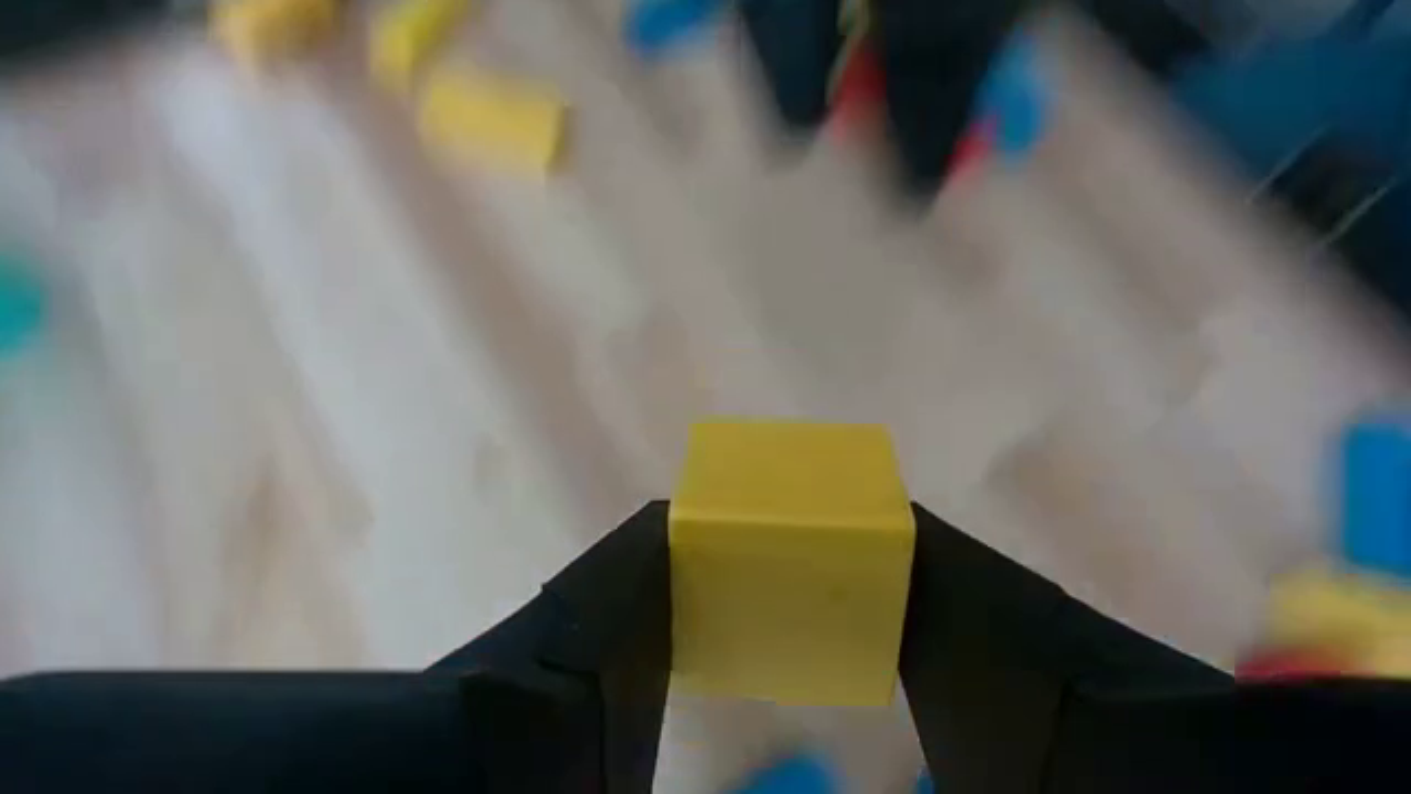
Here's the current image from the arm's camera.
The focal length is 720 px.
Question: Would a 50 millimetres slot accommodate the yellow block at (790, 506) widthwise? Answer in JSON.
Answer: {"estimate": true}

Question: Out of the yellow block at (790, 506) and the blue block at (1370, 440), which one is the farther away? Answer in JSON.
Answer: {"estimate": "blue block"}

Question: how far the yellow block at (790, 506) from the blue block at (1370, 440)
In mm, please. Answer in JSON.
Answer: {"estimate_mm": 385}

